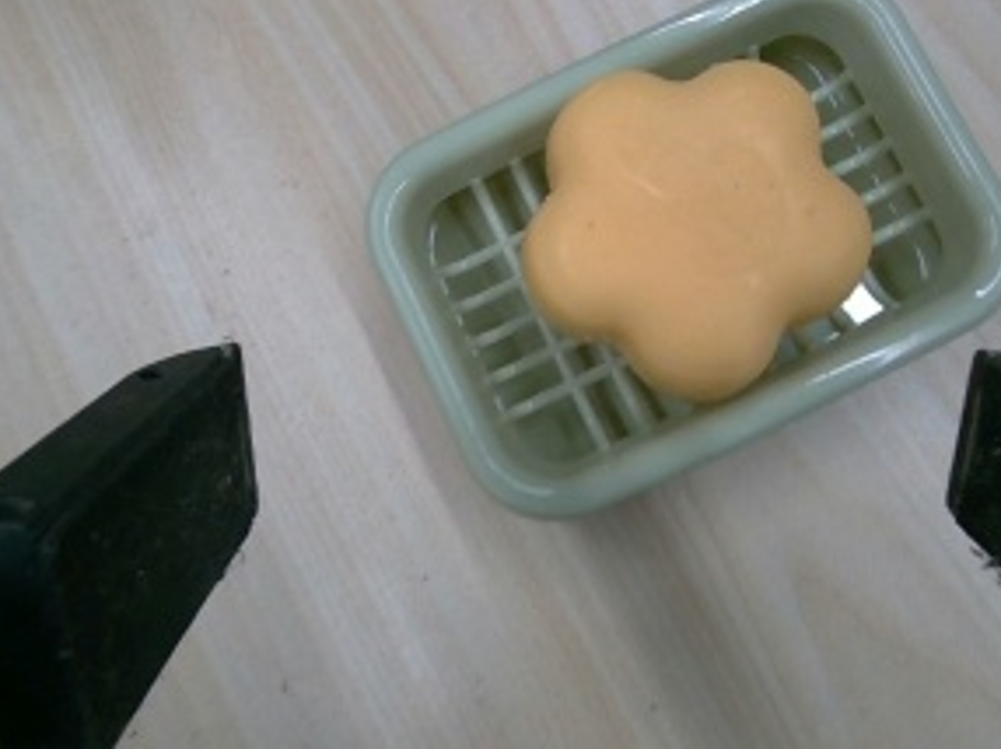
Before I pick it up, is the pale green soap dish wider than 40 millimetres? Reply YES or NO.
YES
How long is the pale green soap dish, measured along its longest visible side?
121 millimetres
